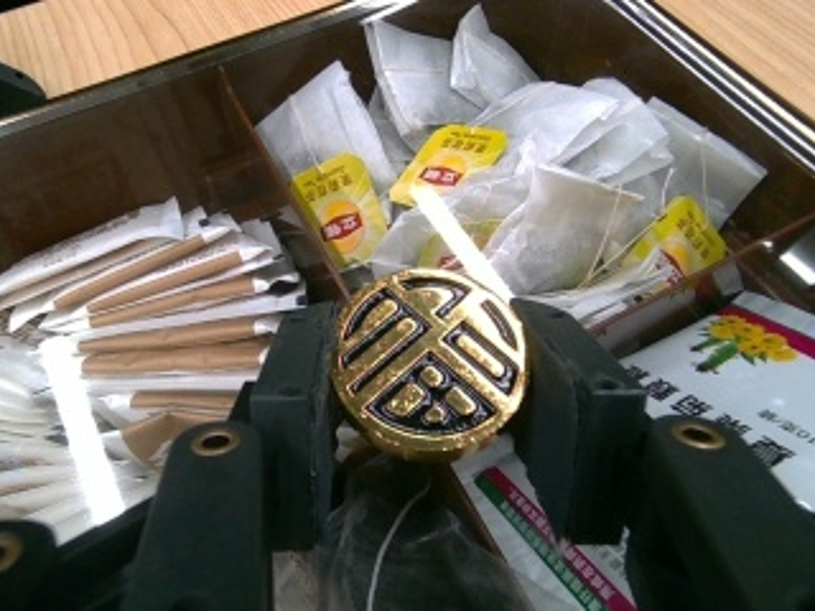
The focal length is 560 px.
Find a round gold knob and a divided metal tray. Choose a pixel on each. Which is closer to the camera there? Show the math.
Round gold knob: pixel (429, 360), depth: about 8.8 cm
Divided metal tray: pixel (724, 98), depth: about 15.6 cm
Comparison: 8.8 < 15.6
Closer: round gold knob
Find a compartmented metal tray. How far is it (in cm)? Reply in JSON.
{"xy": [87, 141], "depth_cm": 16.4}
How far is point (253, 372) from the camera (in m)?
0.126
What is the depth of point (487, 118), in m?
0.167
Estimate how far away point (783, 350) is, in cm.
13.8
